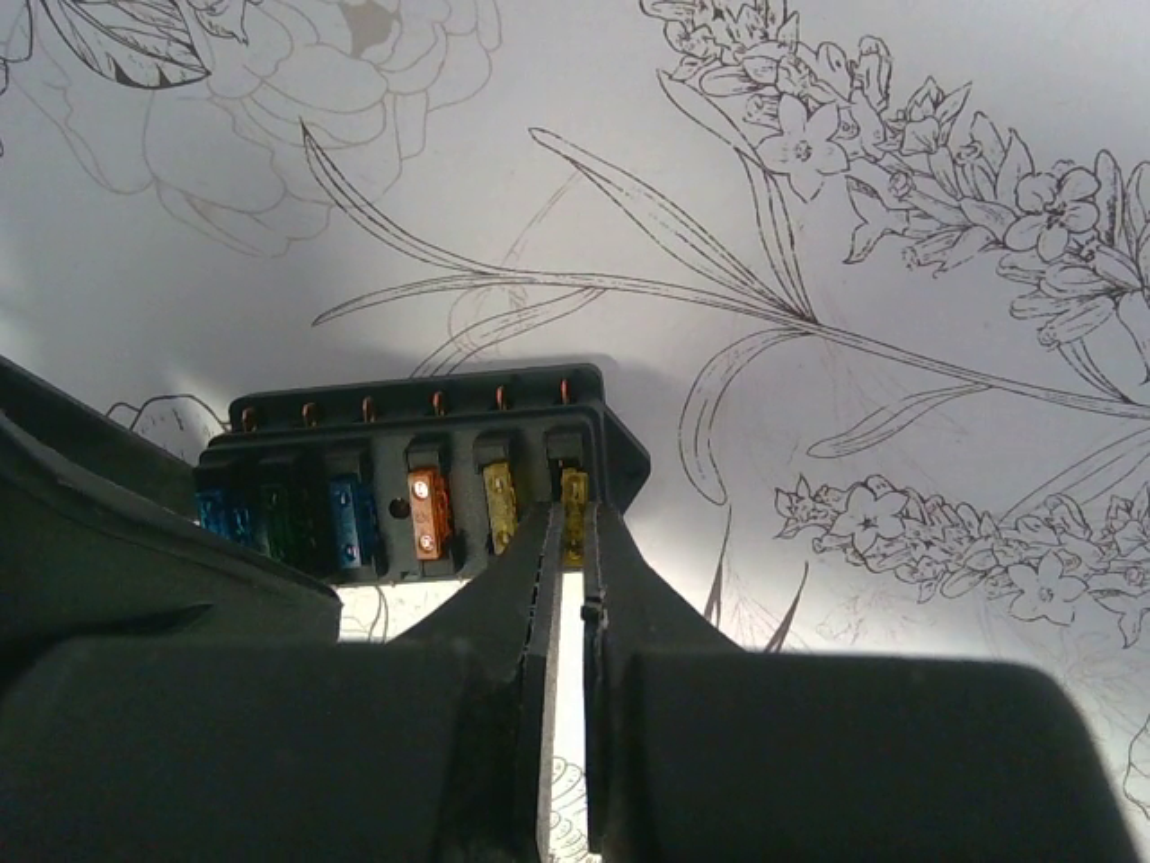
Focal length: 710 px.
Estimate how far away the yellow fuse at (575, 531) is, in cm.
15.4
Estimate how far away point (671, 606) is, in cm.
9.1
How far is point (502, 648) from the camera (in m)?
0.075
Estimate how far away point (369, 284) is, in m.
0.176
